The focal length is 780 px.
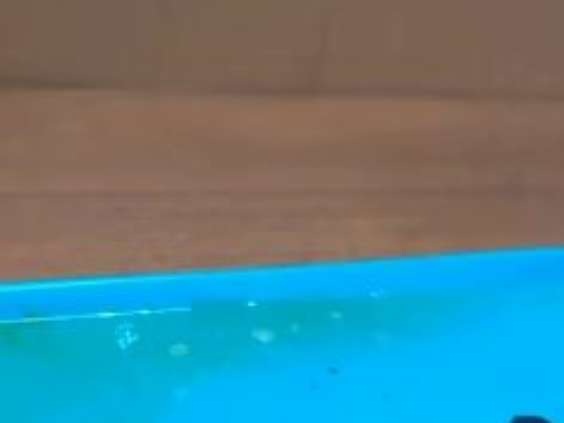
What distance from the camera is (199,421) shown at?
0.328 meters

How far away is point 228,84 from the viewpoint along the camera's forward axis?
65.6cm

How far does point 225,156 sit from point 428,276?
0.563ft

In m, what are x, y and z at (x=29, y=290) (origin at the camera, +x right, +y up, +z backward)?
(-0.119, -0.038, -0.355)

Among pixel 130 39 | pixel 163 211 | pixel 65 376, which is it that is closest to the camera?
pixel 65 376

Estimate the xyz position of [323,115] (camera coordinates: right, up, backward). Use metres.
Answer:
(0.030, 0.077, -0.643)

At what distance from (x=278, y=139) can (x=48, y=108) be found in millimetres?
174

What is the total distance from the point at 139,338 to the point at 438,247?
21.5 cm

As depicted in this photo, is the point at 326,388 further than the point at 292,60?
No

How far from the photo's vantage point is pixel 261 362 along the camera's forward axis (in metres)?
0.369

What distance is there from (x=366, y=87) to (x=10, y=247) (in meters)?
0.391

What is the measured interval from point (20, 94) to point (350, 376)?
1.138 feet

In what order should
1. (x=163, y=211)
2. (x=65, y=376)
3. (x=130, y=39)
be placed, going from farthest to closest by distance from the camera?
(x=130, y=39) → (x=163, y=211) → (x=65, y=376)

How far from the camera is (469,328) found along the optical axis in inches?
16.79

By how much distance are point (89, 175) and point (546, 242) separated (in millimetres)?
291

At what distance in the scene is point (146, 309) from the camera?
0.380m

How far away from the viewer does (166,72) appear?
0.629 meters

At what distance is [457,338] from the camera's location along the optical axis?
1.372 ft

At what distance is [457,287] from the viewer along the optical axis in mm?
457

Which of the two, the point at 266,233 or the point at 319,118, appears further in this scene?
the point at 319,118

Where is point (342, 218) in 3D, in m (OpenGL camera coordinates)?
(0.035, -0.004, -0.507)

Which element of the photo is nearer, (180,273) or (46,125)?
(180,273)

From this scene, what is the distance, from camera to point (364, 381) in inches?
14.69
